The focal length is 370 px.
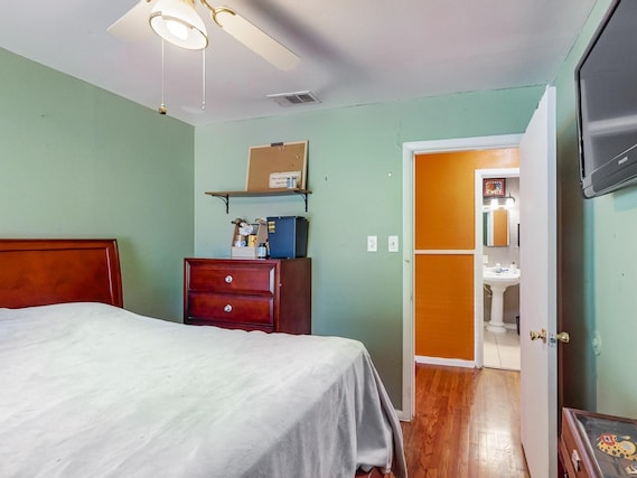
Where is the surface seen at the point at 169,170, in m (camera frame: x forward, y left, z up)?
(2.84, 1.14, 0.52)

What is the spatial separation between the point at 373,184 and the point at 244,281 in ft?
3.62

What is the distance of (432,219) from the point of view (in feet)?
12.0

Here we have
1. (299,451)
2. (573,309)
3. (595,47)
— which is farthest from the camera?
(573,309)

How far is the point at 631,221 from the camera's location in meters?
1.17

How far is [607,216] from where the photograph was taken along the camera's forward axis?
53.4 inches

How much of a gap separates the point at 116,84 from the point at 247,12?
1.18m

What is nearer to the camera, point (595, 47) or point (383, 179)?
point (595, 47)

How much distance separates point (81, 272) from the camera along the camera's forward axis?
2118 millimetres

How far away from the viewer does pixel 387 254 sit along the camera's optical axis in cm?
254

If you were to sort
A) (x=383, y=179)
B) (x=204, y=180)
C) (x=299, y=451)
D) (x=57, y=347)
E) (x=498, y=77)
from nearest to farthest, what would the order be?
(x=299, y=451) → (x=57, y=347) → (x=498, y=77) → (x=383, y=179) → (x=204, y=180)

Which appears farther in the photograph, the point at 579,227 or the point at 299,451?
the point at 579,227

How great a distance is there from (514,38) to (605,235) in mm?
995

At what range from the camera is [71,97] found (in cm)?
216

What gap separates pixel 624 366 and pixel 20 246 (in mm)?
2594

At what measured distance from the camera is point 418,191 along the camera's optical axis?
3696mm

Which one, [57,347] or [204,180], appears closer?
[57,347]

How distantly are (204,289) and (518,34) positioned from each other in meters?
2.33

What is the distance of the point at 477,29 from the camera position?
64.9 inches

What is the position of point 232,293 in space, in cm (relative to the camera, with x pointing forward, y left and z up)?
(251, 58, -37)

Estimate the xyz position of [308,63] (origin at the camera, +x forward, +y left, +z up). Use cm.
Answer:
(198, 5, 94)

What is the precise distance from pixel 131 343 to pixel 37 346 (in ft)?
1.07

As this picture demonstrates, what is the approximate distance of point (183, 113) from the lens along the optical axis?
2800 millimetres
